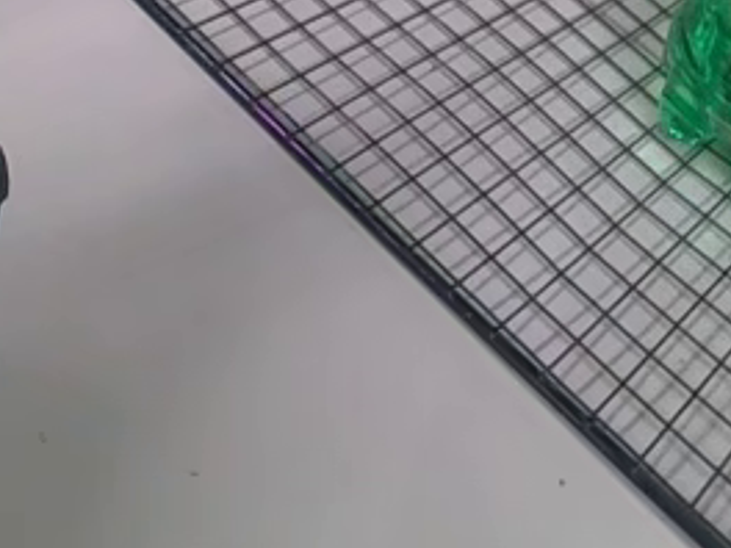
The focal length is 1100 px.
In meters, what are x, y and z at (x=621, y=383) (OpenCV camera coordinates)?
(0.055, 0.023, 0.248)

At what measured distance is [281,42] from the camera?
0.900 ft

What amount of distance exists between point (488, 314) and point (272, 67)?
0.081 m

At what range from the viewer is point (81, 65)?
244 mm

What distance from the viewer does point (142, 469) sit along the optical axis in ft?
0.640

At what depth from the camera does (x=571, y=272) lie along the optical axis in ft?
0.865

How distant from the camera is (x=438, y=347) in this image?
236 millimetres

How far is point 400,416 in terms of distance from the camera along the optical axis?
0.731ft

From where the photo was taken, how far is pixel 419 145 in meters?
0.271

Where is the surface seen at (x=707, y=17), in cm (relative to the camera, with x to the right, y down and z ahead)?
(8.6, -6.5, 27.6)

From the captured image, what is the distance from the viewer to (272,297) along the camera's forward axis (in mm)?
227

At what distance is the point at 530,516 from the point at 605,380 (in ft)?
0.134

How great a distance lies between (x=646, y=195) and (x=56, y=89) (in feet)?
0.501

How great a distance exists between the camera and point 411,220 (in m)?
0.255

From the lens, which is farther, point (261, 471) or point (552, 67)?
point (552, 67)

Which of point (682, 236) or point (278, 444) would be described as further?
point (682, 236)

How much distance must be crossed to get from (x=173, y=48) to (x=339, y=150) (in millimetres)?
47

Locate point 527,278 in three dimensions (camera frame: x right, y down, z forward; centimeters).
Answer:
(3.7, 0.0, 25.8)

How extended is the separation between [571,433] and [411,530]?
0.045 meters

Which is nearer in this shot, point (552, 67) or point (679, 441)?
point (679, 441)

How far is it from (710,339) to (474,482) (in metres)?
0.080
